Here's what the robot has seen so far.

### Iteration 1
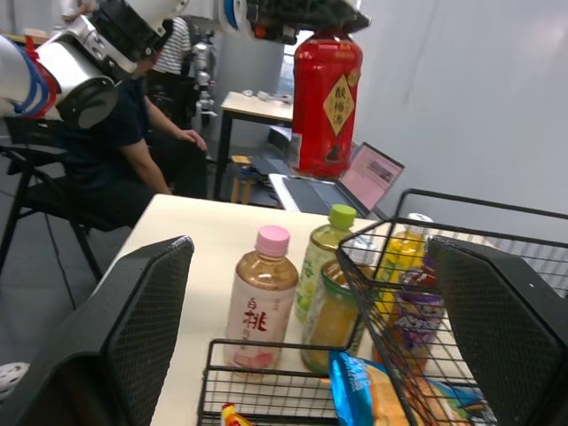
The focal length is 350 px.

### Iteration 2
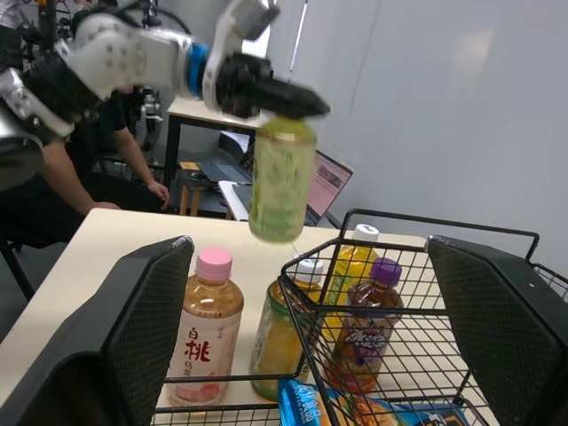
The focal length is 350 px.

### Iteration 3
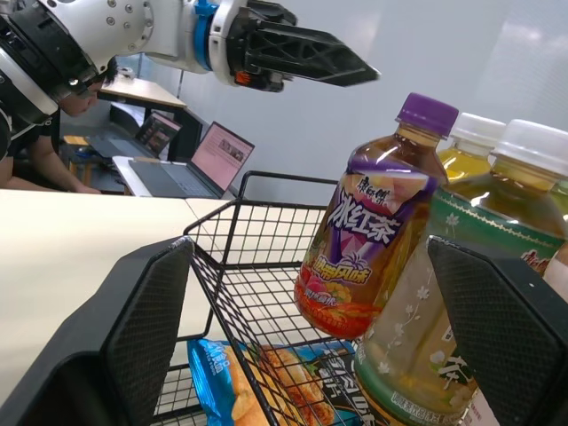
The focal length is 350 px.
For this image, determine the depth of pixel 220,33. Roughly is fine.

25 cm, roughly.

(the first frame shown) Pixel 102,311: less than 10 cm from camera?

yes

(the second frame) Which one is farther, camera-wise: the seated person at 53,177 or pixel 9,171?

My answer is the seated person at 53,177.

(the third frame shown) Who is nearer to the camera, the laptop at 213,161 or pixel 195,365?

Pixel 195,365 is closer to the camera.

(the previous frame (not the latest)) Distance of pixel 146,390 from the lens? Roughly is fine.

The camera is 7 cm from pixel 146,390.

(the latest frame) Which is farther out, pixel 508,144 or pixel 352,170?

Pixel 352,170, I'd say.

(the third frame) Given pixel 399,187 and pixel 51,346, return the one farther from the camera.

That would be pixel 399,187.

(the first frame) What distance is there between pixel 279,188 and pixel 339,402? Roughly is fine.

That's roughly 102 cm.

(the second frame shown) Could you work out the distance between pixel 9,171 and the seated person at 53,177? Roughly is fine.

It's about 79 cm.

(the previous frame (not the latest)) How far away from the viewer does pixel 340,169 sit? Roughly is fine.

Pixel 340,169 sits about 116 cm away.

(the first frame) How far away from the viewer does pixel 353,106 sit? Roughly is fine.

Around 30 cm.

